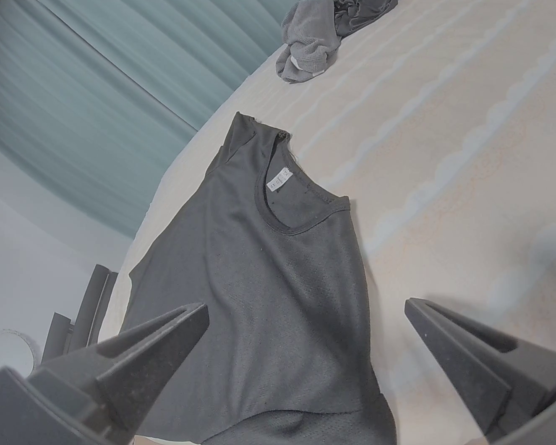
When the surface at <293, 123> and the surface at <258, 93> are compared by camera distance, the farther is the surface at <258, 93>.
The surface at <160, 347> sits 0.065m from the camera.
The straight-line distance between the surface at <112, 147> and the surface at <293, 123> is 1.995m.
